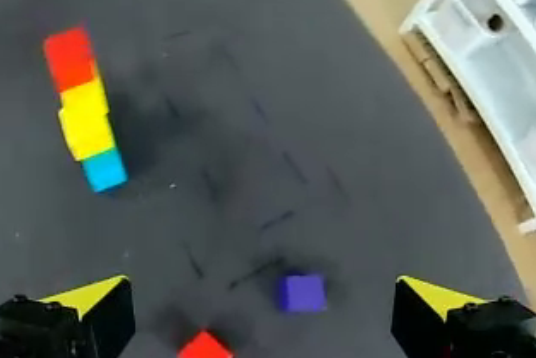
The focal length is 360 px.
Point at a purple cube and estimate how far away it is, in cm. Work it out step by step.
Position in the image: (302, 295)
Edge pixels: (279, 293), (326, 293)
Apparent size = 326 - 279 = 47 px
Real size ~ 3.9 cm
Distance = focal length * real size / apparent size = 360 * 3.9 / 47 = 29.9 cm
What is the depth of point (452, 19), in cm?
137.3
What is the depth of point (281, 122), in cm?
37.8
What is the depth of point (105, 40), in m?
0.36
